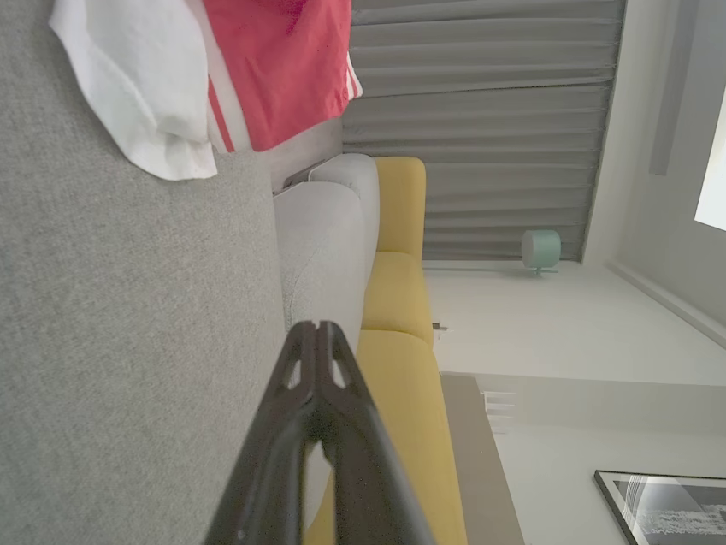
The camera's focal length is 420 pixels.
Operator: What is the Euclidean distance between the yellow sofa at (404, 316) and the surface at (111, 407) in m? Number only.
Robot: 1.82
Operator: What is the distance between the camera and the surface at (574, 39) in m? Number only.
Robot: 3.35
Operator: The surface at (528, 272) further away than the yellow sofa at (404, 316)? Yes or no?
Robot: yes
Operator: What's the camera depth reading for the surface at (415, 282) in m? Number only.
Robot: 2.41
